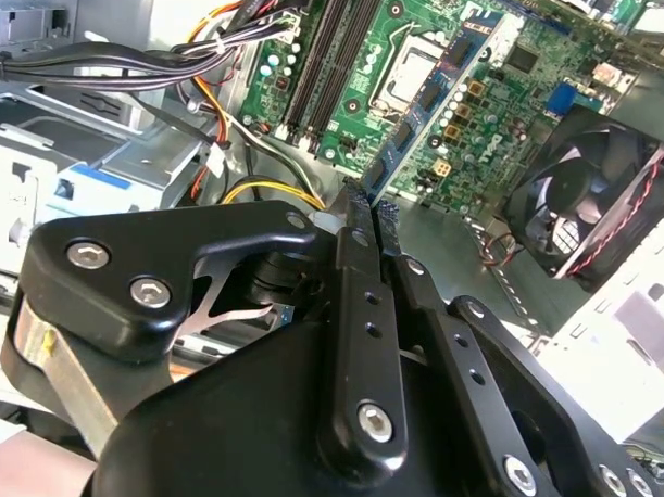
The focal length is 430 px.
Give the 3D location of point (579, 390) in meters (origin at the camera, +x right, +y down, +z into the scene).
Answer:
(0.307, 0.176, 0.535)

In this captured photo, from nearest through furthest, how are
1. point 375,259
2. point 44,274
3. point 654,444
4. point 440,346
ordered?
point 44,274
point 440,346
point 375,259
point 654,444

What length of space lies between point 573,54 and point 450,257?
0.180 metres

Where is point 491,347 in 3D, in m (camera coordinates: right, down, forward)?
(0.038, 0.024, 0.103)

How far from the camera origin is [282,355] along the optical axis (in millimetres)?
78

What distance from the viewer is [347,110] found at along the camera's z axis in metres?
0.342

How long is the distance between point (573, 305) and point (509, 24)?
20.5cm

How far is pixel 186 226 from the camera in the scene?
0.093 meters

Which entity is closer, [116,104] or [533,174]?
[533,174]

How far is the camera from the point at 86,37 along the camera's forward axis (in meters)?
0.323

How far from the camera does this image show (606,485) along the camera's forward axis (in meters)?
0.072

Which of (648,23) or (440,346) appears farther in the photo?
(648,23)

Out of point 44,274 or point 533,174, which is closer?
point 44,274

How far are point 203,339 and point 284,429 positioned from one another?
21.7 centimetres

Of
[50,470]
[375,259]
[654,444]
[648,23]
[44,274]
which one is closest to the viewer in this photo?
[44,274]

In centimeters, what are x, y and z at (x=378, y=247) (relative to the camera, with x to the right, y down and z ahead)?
(1.4, 0.0, 13.0)

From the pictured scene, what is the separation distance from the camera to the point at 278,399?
6.9 cm

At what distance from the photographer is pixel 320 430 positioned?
65mm

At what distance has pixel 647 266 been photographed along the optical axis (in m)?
0.233

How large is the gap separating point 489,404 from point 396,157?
96mm

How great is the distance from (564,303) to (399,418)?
0.817 feet

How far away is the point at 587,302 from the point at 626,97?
0.512ft

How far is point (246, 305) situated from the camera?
4.47 inches
